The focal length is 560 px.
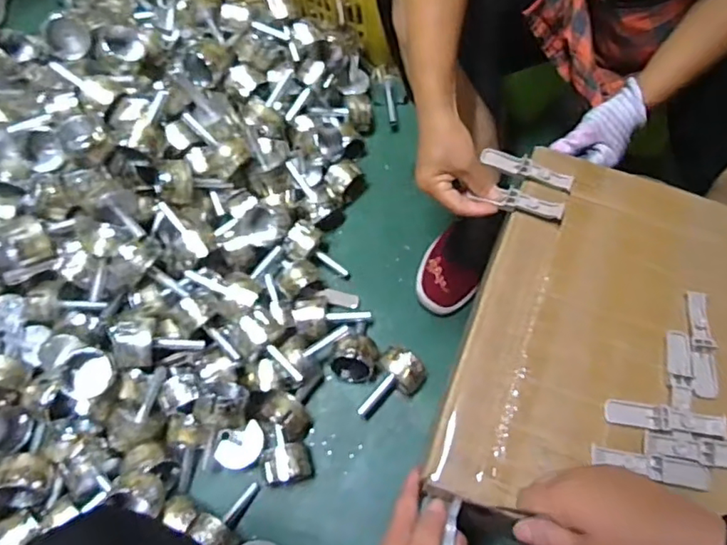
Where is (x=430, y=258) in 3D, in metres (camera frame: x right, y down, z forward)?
(0.105, -0.021, 0.865)

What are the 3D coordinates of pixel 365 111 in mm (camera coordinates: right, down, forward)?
(4, -273, 947)

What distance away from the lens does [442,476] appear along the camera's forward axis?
0.479 m

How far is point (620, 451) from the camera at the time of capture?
0.471m

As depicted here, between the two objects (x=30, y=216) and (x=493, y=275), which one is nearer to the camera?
(x=493, y=275)

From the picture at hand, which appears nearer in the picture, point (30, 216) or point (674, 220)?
point (674, 220)

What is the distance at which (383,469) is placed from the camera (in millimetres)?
782

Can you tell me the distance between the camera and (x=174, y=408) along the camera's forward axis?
0.762 meters

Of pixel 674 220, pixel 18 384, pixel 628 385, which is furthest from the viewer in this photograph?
pixel 18 384

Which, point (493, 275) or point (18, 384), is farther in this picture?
point (18, 384)

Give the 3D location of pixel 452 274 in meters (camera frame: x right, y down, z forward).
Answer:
(0.133, 0.003, 0.831)

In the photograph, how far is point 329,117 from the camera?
970 mm

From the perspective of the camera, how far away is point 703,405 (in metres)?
0.487

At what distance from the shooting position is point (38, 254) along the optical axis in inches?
31.21

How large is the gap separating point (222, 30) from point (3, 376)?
600 millimetres

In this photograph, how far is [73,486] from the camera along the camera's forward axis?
732 millimetres

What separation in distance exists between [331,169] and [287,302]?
0.231 meters

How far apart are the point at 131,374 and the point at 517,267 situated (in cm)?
51.8

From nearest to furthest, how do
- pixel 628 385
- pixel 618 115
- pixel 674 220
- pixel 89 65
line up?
pixel 628 385, pixel 674 220, pixel 618 115, pixel 89 65

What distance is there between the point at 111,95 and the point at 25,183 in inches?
6.88

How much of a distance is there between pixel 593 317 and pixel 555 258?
0.227 feet

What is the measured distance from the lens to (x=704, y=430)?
0.474 meters

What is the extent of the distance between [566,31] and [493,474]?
0.565 m
